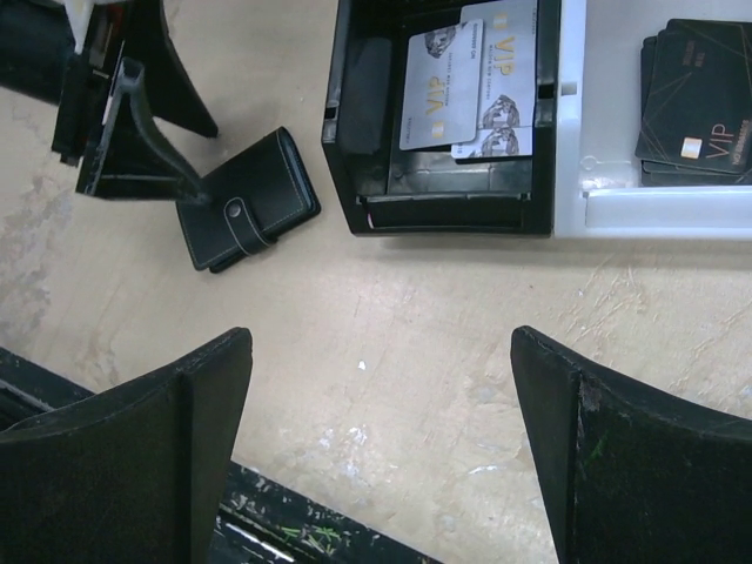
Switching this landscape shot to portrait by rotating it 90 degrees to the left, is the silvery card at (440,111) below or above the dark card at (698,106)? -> below
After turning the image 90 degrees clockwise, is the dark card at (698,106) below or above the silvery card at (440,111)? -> below
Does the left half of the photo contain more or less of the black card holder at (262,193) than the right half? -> more
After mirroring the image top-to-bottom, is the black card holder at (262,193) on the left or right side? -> left
